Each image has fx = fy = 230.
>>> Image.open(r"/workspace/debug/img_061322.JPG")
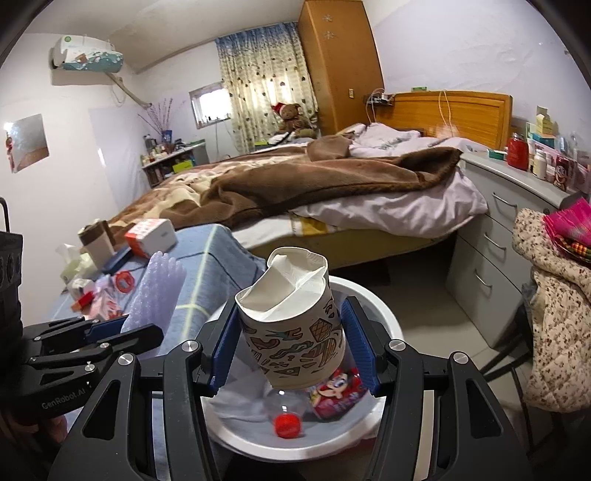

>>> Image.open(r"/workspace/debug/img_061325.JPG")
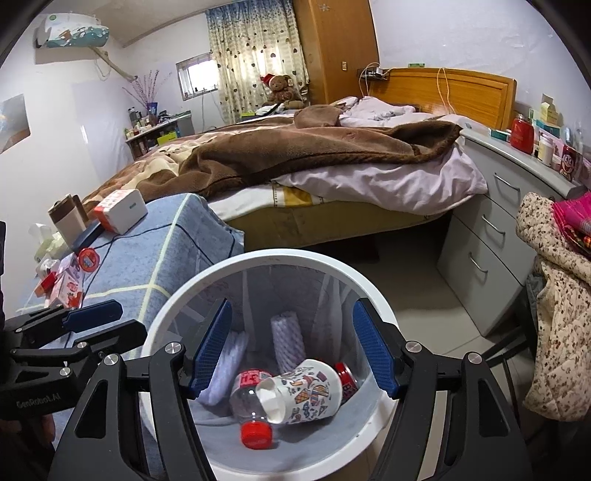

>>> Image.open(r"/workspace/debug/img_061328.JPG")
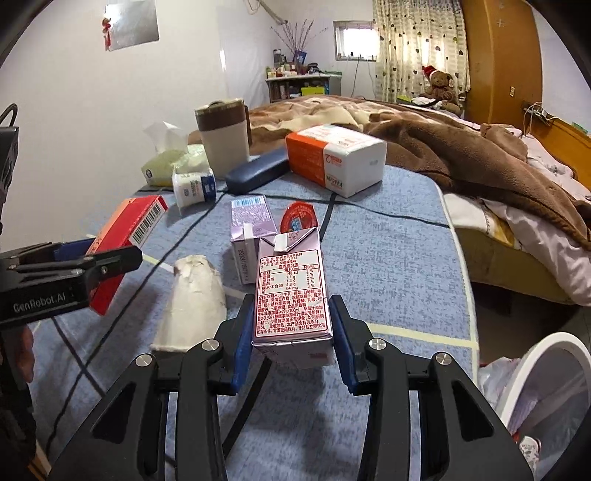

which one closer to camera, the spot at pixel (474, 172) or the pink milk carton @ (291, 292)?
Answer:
pink milk carton @ (291, 292)
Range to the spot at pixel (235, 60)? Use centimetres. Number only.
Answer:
148.3
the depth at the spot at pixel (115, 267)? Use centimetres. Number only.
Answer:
11.4
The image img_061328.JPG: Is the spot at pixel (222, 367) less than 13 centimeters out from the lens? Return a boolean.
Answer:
true
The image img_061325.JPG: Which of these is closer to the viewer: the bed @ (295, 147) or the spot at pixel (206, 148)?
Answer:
bed @ (295, 147)
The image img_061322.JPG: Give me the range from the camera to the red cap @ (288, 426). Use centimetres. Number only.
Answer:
18.7
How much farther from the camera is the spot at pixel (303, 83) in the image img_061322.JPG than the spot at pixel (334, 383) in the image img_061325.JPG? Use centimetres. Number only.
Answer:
194.7
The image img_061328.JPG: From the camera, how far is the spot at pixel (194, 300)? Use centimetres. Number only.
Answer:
15.3
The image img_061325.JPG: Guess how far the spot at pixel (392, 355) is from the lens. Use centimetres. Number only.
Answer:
6.9
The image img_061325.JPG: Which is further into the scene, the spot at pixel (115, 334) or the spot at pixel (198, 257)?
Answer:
spot at pixel (198, 257)
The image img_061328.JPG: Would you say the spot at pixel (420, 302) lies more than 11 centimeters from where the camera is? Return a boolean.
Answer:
true
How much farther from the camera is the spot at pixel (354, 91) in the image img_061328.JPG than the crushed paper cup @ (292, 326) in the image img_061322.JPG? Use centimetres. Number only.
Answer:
195.8
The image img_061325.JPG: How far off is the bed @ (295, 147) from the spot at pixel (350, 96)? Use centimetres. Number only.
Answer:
152.6
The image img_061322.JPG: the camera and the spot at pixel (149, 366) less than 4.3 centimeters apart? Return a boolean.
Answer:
false
